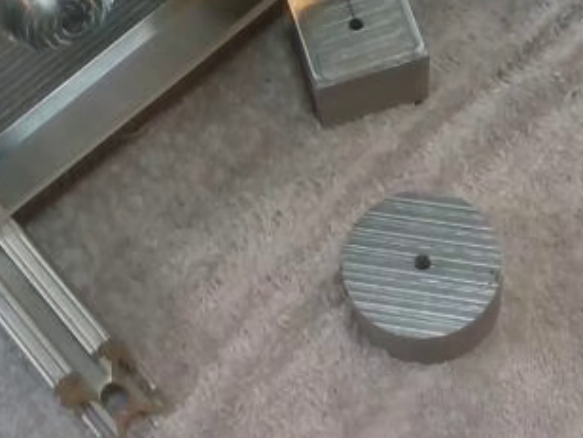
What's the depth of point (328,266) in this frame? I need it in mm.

390 millimeters.

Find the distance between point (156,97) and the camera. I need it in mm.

400 millimeters.

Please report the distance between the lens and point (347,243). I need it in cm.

36.3 centimeters.

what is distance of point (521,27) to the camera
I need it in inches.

16.3 inches.

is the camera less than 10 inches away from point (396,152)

No.

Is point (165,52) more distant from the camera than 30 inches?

No.

